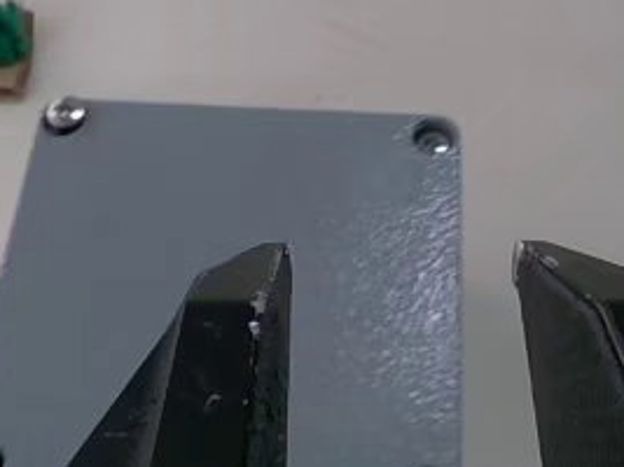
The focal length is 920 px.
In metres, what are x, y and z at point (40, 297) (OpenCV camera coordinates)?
(-0.044, 0.010, 0.151)

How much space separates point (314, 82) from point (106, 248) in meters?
0.098

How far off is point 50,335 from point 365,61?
0.404 feet

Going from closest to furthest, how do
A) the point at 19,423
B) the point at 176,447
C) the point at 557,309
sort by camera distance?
the point at 176,447 < the point at 557,309 < the point at 19,423

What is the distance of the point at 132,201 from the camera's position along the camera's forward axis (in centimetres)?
16.0

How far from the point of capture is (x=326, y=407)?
5.66 inches

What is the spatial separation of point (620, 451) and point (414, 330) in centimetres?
8.0

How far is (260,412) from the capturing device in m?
0.071

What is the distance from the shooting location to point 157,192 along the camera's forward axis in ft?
0.527

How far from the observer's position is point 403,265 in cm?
15.5

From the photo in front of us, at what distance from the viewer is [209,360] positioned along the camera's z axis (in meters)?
0.072

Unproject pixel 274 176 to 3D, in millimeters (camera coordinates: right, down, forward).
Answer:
(-7, -10, 162)

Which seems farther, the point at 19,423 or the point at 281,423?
the point at 19,423

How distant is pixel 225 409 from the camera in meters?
0.068

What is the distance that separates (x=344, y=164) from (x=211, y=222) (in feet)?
0.084

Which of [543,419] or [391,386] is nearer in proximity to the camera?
[543,419]

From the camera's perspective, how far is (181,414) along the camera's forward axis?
0.067 meters

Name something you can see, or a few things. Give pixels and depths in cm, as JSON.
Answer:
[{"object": "lid", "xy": [351, 260], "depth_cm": 15.6}]
